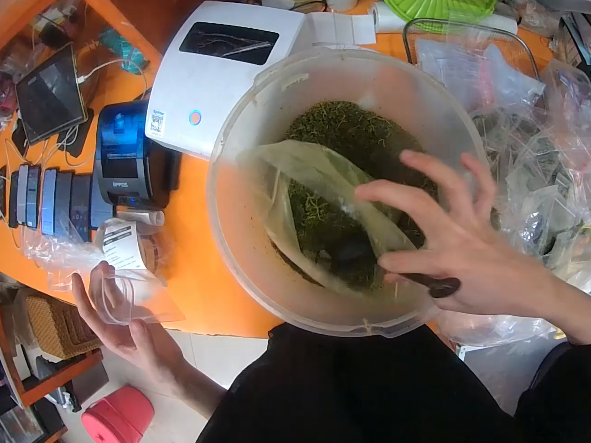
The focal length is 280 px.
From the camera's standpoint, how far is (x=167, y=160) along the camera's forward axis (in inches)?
17.58

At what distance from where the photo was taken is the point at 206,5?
0.29m

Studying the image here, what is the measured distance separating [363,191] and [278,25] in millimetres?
253

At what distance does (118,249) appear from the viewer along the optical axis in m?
0.39

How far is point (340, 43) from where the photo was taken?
1.429 ft

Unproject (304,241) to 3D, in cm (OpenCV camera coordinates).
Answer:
(1.0, 2.2, 31.2)

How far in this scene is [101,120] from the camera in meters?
0.38

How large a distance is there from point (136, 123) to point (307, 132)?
27.4 cm

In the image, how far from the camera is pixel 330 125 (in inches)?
12.60

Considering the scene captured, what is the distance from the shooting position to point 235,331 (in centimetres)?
46.5

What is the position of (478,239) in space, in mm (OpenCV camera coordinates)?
(119, 14, 157)

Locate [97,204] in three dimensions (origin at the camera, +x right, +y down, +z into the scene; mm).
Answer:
(-418, -26, 480)

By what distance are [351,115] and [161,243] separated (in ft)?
1.27

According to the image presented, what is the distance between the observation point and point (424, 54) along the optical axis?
0.39 m

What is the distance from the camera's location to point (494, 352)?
0.39m
